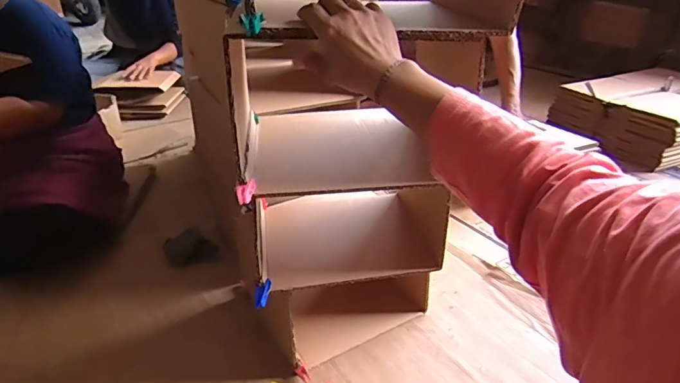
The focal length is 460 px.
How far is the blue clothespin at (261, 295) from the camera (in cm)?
71.9
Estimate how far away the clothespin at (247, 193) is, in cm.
57.0
